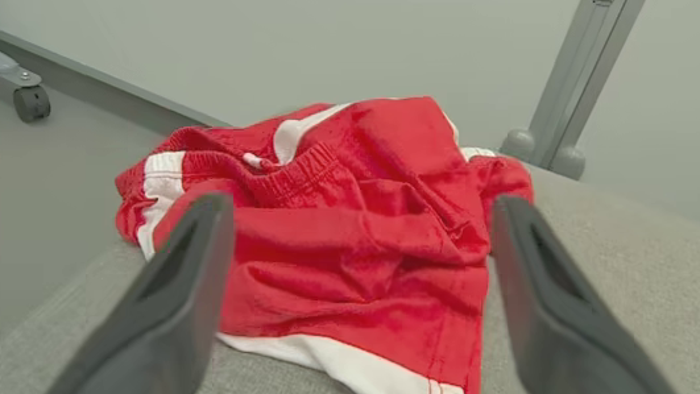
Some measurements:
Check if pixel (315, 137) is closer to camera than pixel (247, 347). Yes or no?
No.
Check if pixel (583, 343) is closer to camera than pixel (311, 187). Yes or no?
Yes.
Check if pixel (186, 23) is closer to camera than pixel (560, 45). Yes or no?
No.
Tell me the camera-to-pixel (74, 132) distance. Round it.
That's 39 inches.
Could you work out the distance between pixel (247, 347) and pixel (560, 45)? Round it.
That's roughly 22 inches.
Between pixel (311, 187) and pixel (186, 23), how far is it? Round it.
About 25 inches.
